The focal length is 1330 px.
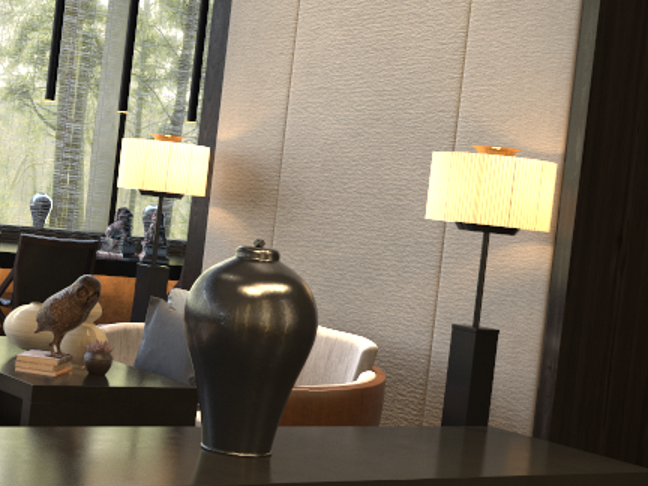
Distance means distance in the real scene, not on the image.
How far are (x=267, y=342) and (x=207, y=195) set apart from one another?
293cm

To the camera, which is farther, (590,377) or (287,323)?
(590,377)

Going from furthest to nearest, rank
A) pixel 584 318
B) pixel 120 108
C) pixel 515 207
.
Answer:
1. pixel 120 108
2. pixel 584 318
3. pixel 515 207

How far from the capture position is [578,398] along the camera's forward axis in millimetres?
4327

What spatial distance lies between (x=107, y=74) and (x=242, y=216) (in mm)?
3972

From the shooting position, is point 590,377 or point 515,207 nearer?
point 515,207

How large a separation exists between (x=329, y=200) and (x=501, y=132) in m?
0.89

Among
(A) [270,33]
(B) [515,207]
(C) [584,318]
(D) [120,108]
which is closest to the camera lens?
(B) [515,207]

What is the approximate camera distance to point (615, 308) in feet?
14.5

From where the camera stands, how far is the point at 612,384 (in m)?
4.43

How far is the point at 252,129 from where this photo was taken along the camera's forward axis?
5.59m

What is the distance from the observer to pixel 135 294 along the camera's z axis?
5.62 m

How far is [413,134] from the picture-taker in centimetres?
485

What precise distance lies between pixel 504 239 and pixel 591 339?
43 centimetres

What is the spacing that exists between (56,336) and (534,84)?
176 centimetres

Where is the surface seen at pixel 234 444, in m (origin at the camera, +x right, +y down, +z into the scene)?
(-0.20, 0.46, 3.01)

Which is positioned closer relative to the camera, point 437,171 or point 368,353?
point 437,171

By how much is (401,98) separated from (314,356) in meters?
1.00

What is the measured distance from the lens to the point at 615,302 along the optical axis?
14.4 ft

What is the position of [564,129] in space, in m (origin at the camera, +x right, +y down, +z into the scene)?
(0.76, -0.36, 4.33)

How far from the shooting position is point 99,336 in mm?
4118

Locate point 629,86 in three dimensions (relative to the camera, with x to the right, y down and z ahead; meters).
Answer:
(0.96, -0.50, 4.35)

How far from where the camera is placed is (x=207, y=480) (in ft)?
8.87
